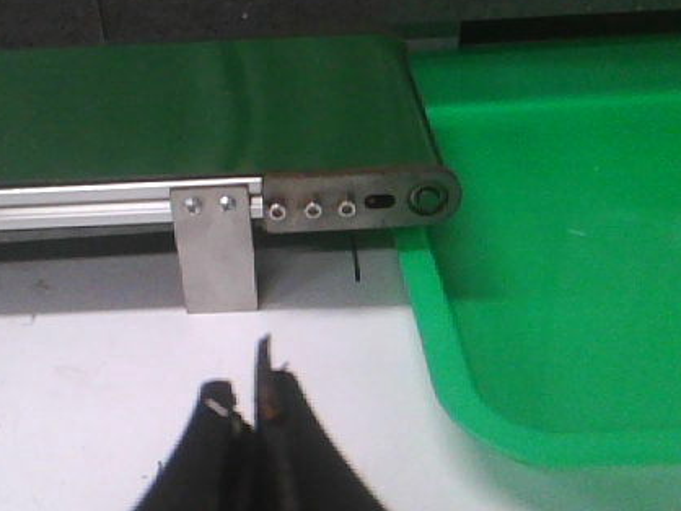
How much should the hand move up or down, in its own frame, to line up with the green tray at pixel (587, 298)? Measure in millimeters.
87 mm down.
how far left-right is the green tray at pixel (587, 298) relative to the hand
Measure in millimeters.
150 mm right.
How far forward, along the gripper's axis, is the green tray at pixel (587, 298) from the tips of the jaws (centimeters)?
22.4 cm.
